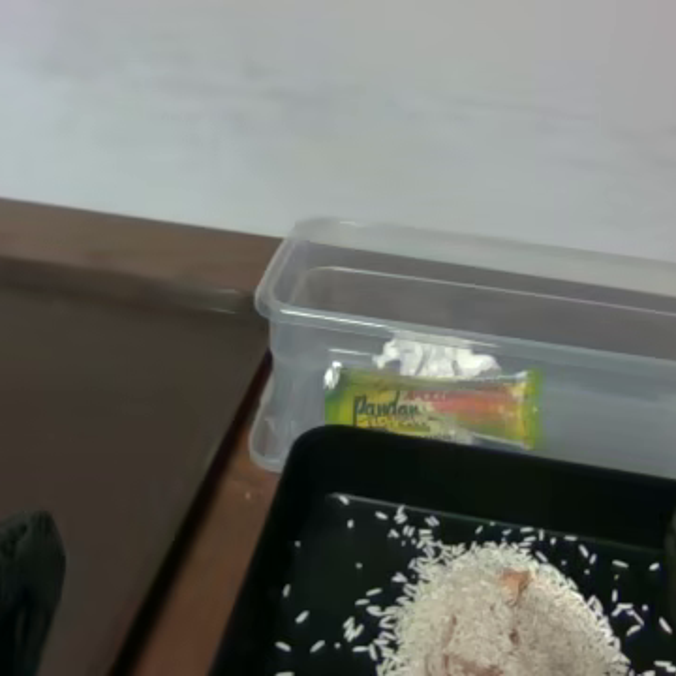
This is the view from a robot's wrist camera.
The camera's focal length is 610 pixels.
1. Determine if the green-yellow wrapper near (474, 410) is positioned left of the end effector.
no
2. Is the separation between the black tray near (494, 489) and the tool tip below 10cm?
no
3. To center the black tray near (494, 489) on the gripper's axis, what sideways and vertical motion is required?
right 7.2cm; down 12.6cm
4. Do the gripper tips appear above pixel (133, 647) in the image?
yes
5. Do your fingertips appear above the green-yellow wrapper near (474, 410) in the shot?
no
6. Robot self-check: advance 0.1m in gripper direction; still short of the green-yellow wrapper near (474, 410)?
yes
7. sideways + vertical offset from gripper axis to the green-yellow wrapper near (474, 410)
right 7.2cm; down 11.8cm
